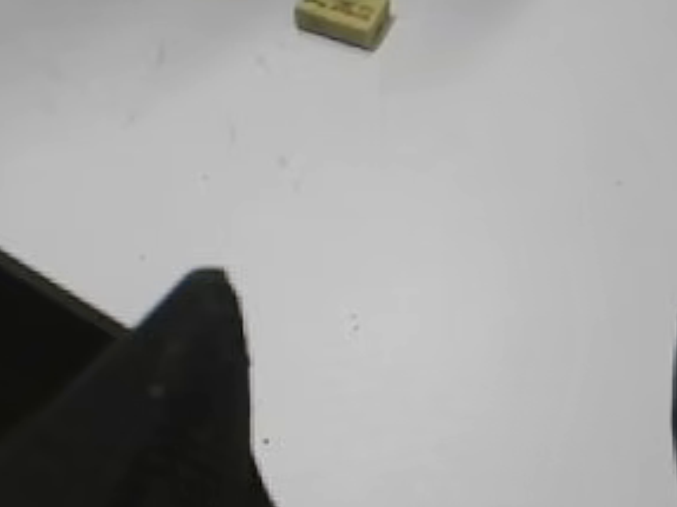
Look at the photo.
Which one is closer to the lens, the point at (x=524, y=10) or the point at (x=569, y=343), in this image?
The point at (x=524, y=10) and the point at (x=569, y=343) differ in depth, and the closer of them is the point at (x=569, y=343).

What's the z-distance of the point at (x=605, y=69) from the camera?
From the viewpoint of this photo, the point at (x=605, y=69) is 16.8 inches away.

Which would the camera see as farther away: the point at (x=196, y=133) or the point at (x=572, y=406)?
For the point at (x=196, y=133) versus the point at (x=572, y=406), the deeper object is the point at (x=196, y=133).

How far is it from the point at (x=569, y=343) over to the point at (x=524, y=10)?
Taking depth into account, the point at (x=569, y=343) and the point at (x=524, y=10) are 5.7 inches apart.

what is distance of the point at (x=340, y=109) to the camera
The point at (x=340, y=109) appears at a camera distance of 16.7 inches.

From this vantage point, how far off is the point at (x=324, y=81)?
From where the picture was taken, the point at (x=324, y=81) is about 17.0 inches away.

